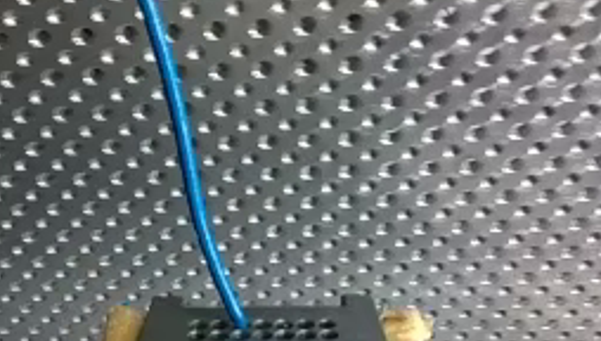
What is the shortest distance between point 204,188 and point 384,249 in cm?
10.7

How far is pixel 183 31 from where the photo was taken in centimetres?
31.9

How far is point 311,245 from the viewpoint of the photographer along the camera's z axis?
1.298 feet

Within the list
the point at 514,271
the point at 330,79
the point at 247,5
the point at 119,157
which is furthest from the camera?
the point at 514,271

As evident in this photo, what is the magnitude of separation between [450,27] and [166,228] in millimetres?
183

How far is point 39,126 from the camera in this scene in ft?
1.148

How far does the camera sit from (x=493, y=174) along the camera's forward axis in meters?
0.365

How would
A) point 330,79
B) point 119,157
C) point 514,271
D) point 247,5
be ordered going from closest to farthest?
point 247,5 → point 330,79 → point 119,157 → point 514,271

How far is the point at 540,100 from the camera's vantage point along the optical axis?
0.339 metres

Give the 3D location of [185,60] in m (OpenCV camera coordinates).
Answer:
(-0.052, -0.050, 0.328)

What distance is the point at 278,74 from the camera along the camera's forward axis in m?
0.332

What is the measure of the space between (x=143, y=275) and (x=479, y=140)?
0.203 m

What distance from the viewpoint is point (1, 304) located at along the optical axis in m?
0.428

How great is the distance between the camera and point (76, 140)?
35.5cm

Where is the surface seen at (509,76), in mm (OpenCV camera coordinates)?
(94, -42, 335)

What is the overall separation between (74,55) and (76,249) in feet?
0.407

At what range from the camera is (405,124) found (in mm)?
347

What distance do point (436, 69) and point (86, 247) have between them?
0.712ft

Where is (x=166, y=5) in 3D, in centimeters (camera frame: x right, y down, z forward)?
(-5.8, -7.1, 31.2)

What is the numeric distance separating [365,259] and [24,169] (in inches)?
7.51

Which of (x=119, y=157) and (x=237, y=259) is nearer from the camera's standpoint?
(x=119, y=157)

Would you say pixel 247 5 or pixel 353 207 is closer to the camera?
pixel 247 5

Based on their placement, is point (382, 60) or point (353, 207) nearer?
point (382, 60)
